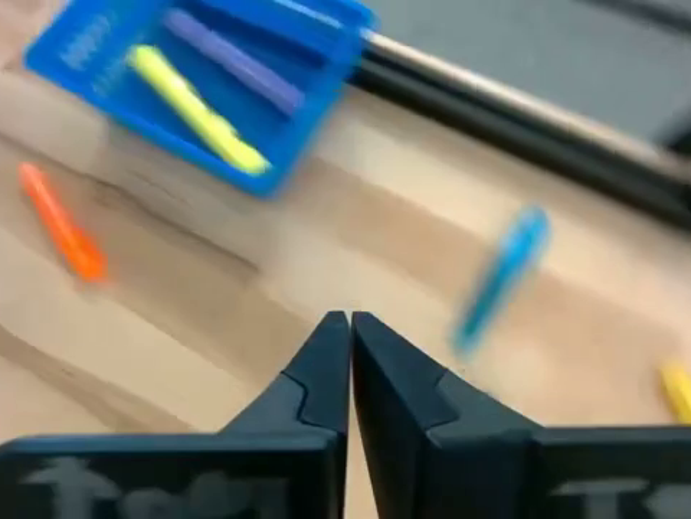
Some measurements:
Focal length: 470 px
Operator: What's the distance to the point at (400,130) from the camera position? Answer in m.
Robot: 0.283
Operator: distance from camera to the point at (432,180)? Answer in m.
Robot: 0.275
Operator: Of the point at (497,411) and the point at (562,300), is the latter farther from the camera? Reply YES or NO.
Robot: YES
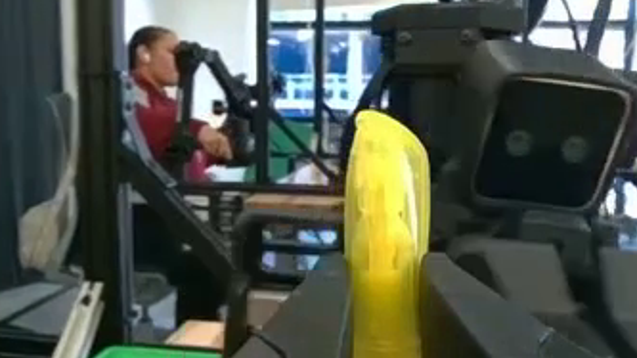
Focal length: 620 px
Operator: What's the distance to the point at (232,37) from the camera position? Answer in m.
Robot: 3.790
Operator: distance from camera to the point at (414,90)? Answer in m.
Robot: 0.252
Operator: Of the point at (408,23) and the point at (551,89), is the latter farther from the camera? Reply YES or NO.
Robot: NO
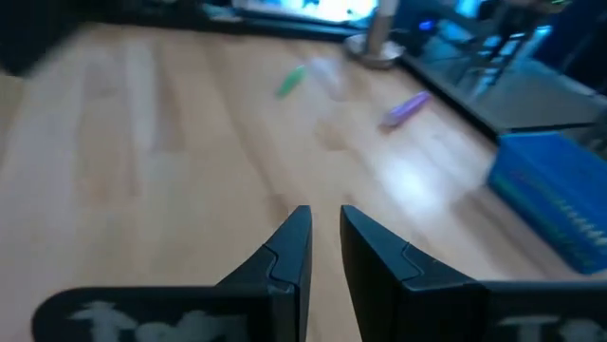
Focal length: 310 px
Operator: What's the distance to the point at (183,43) from the camera position? Answer in m.
Robot: 0.439
Operator: distance from camera to the point at (528,57)? Answer in m.
Robot: 4.022
Operator: Of the point at (17,286) and the point at (141,20), is the latter farther from the camera? Reply YES or NO.
Robot: YES
